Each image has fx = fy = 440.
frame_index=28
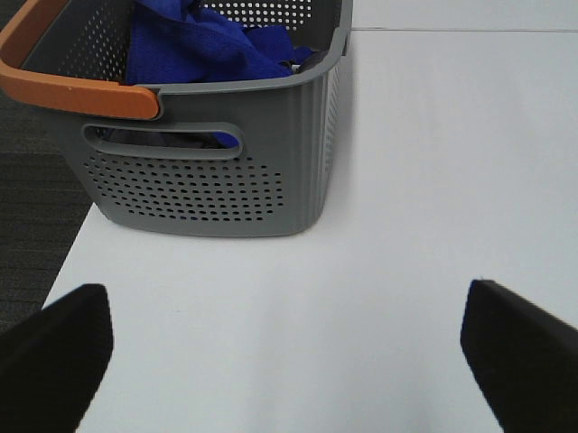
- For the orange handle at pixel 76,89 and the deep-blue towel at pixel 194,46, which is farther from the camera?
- The deep-blue towel.
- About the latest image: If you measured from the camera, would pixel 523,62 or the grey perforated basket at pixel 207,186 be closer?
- The grey perforated basket at pixel 207,186.
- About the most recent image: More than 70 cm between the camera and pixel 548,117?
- No.
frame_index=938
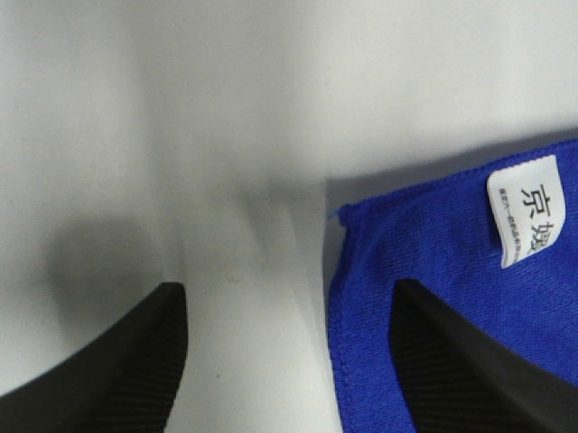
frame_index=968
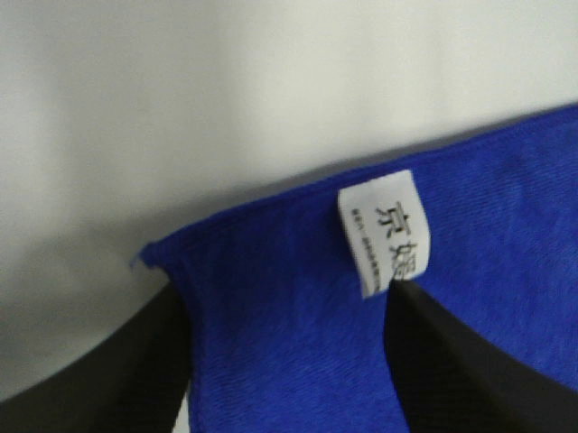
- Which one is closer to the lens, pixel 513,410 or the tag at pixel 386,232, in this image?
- Pixel 513,410.
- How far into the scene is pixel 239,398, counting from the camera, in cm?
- 12.7 cm.
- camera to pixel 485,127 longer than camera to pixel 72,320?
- Yes.
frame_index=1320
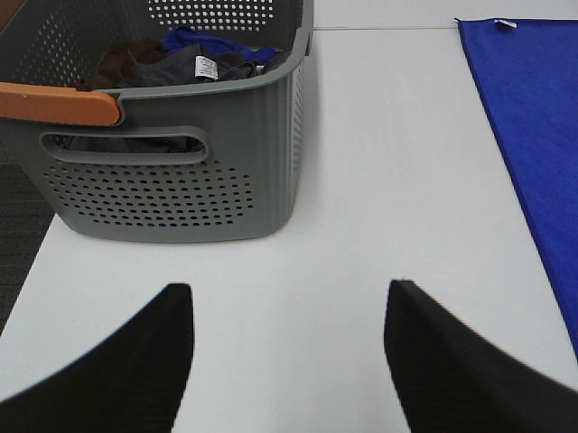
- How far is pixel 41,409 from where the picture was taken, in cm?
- 6.4 cm.
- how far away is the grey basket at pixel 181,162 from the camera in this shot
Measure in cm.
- 33.2 cm.
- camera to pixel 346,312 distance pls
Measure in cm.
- 38.8 cm.
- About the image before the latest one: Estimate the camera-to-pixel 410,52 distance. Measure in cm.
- 13.7 cm.
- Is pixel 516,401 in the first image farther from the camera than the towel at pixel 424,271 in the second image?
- No.
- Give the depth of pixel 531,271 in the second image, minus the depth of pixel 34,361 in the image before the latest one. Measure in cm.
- 4.2 cm.
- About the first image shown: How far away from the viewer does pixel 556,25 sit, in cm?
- 66.5 cm.
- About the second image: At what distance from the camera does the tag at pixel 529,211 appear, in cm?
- 14.0 cm.
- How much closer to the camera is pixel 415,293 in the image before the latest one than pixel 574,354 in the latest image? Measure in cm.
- 25.3 cm.
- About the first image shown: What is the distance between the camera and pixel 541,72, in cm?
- 59.5 cm.
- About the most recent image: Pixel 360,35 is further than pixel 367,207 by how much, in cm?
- 21.3 cm.
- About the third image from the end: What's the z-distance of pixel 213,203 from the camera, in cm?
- 12.9 cm.
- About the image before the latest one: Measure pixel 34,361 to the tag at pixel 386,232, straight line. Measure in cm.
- 9.8 cm.
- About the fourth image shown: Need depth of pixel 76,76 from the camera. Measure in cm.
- 50.9 cm.
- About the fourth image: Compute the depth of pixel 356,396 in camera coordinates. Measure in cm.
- 34.4 cm.
